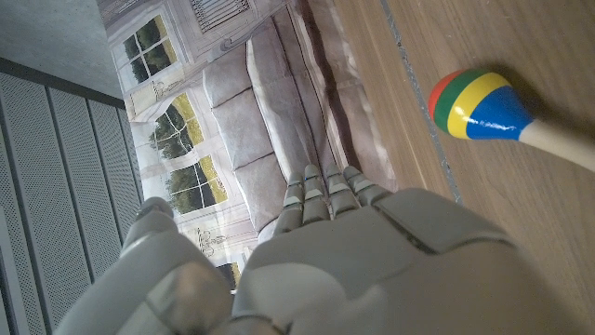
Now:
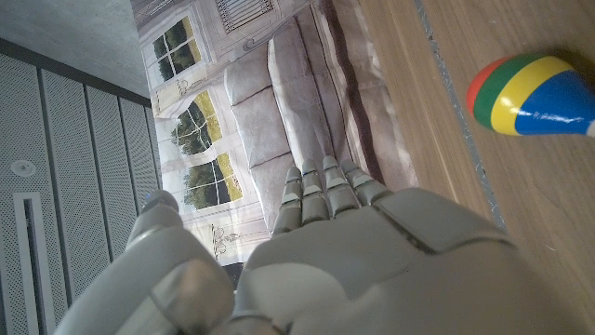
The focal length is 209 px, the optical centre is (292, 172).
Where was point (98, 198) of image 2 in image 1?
[70, 208]
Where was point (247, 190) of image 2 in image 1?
[232, 192]
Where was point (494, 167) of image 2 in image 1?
[456, 163]
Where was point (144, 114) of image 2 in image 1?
[117, 117]
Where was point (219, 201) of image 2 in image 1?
[204, 204]
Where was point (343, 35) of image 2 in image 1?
[320, 36]
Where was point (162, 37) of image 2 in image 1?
[133, 37]
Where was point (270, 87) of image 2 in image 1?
[250, 88]
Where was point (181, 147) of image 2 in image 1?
[161, 151]
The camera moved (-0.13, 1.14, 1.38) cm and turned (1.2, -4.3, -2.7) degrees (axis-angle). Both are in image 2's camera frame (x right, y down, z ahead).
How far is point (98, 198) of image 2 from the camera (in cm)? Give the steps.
Same point in image 1: (70, 208)
Lens distortion: small
Without the rotation = (70, 208) rotated by (-1.2, 4.3, 2.7) degrees = (99, 200)
Disparity in y = 200 - 198 = 2 px, too small to triangulate
Depth by eye: about 118.4 cm
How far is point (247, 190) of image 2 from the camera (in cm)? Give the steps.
Same point in image 1: (232, 192)
Lens distortion: small
Without the rotation = (232, 192) rotated by (-1.2, 4.3, 2.7) degrees = (248, 194)
Disparity in y = 194 - 190 = 4 px, too small to triangulate
Depth by eye: about 64.5 cm
